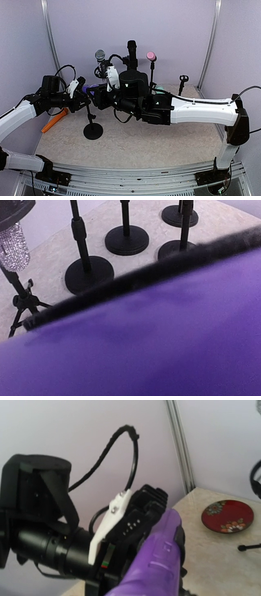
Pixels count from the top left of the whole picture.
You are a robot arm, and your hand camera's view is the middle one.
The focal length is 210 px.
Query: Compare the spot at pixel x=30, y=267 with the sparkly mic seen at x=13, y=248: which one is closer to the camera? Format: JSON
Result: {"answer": "sparkly mic seen at x=13, y=248"}
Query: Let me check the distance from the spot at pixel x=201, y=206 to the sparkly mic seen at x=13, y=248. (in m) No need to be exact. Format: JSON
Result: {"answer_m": 0.63}
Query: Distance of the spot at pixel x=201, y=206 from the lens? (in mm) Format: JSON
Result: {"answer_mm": 647}
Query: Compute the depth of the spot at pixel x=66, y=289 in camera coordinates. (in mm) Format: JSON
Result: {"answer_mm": 444}
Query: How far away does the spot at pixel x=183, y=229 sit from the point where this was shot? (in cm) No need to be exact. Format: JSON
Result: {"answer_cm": 41}
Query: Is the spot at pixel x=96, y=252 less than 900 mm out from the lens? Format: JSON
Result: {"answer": true}
